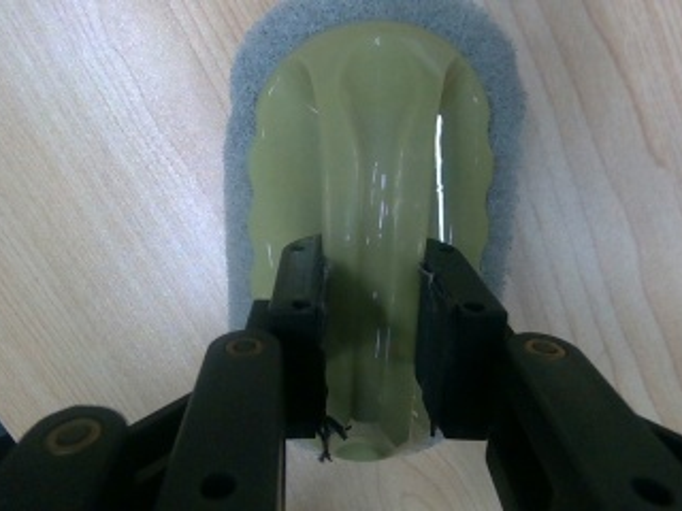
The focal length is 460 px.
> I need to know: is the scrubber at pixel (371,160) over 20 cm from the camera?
No.
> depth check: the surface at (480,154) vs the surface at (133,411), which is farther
surface at (133,411)
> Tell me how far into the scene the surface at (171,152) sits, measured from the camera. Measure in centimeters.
15.0
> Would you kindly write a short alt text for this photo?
A black two-fingered gripper is positioned around a glossy green scrubber with a blue-grey pad on a light wooden surface.
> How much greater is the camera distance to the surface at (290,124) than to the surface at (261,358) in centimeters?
3.5
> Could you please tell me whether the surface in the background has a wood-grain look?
Yes, the surface has a pale wood-grain look.
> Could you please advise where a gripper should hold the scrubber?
By its raised central handle
